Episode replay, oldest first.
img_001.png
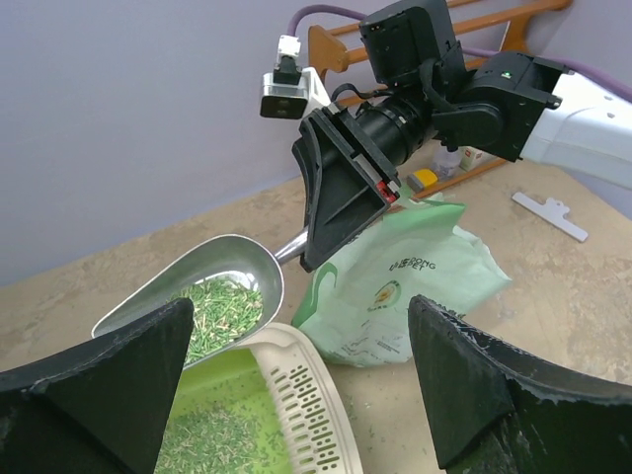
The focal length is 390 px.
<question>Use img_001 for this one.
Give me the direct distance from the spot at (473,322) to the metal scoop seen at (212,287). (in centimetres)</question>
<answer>Roughly 46.0 centimetres.</answer>
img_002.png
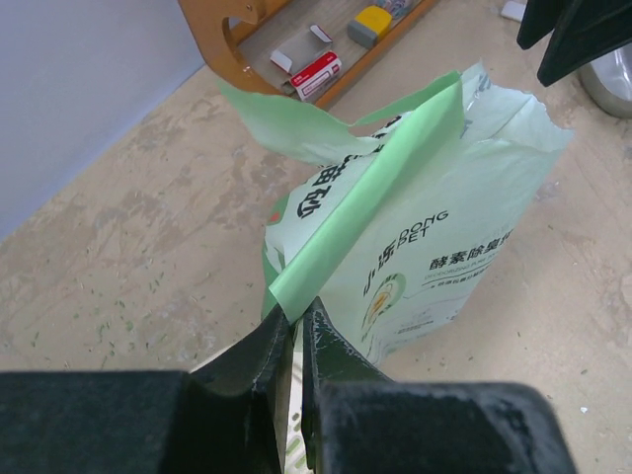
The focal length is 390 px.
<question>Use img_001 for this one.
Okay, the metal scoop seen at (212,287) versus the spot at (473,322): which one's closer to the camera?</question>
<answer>The metal scoop seen at (212,287) is the nearer one.</answer>
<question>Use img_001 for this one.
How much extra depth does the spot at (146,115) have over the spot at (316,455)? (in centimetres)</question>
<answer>18.2 centimetres, approximately.</answer>
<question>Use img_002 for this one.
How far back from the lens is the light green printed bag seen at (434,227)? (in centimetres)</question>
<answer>About 20.4 centimetres from the camera.</answer>
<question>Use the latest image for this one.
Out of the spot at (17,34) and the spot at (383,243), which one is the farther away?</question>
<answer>The spot at (17,34) is farther.</answer>
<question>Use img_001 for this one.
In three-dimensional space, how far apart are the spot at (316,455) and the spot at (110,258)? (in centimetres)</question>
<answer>Just about 52.6 centimetres.</answer>
